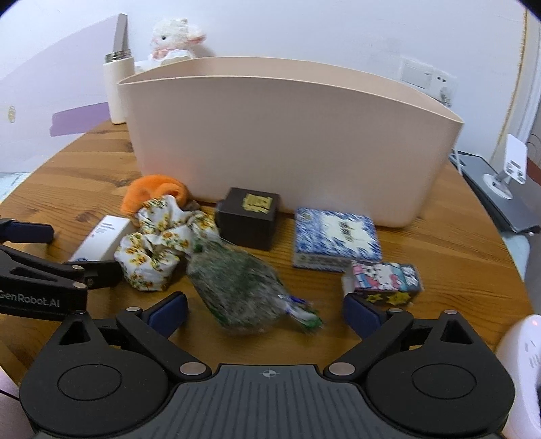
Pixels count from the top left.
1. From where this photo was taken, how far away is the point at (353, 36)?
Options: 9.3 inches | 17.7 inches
17.7 inches
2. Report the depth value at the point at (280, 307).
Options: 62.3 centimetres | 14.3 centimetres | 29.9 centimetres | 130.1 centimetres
14.3 centimetres
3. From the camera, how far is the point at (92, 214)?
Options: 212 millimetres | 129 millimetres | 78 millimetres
212 millimetres
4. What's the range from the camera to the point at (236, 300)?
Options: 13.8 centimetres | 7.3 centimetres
13.8 centimetres
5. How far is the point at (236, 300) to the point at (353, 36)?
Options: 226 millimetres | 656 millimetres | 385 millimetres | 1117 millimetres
656 millimetres
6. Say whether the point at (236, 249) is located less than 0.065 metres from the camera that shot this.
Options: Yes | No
No
